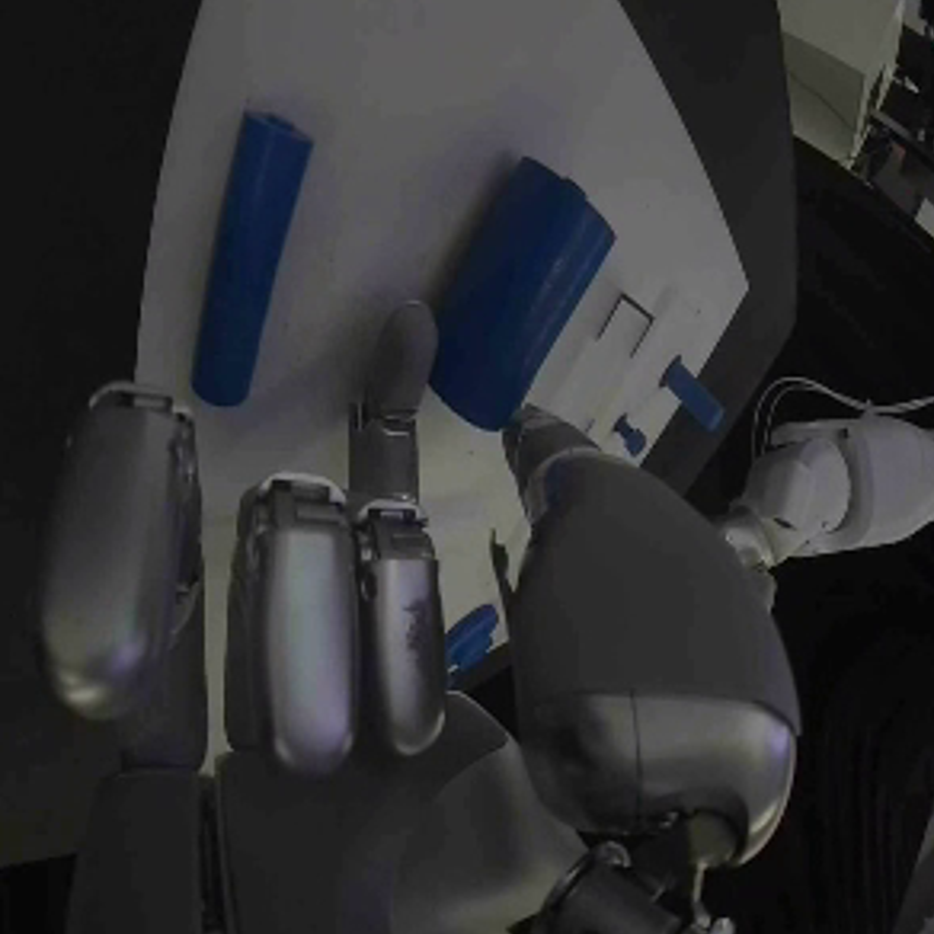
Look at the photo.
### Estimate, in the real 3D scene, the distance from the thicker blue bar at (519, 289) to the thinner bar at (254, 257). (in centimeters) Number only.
6.5

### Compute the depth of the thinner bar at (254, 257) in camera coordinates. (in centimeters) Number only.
7.3

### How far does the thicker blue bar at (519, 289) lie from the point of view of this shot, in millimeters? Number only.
107

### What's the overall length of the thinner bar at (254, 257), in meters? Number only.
0.049

